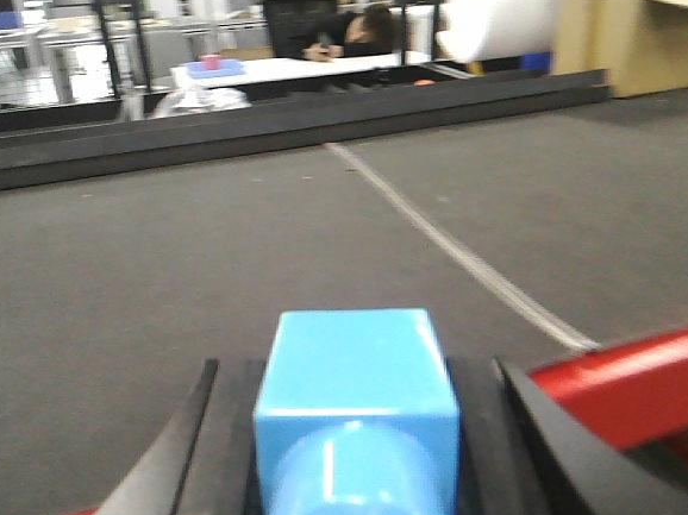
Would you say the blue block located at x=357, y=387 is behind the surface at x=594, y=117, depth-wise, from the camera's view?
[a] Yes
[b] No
[b] No
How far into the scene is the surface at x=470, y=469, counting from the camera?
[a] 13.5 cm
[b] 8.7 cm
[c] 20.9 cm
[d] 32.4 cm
[b] 8.7 cm
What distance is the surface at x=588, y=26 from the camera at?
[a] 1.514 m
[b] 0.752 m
[a] 1.514 m
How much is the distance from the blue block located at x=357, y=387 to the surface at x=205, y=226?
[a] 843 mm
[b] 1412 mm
[a] 843 mm
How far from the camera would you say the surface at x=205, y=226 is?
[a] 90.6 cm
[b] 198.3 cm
[a] 90.6 cm
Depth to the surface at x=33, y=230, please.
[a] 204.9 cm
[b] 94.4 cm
[b] 94.4 cm
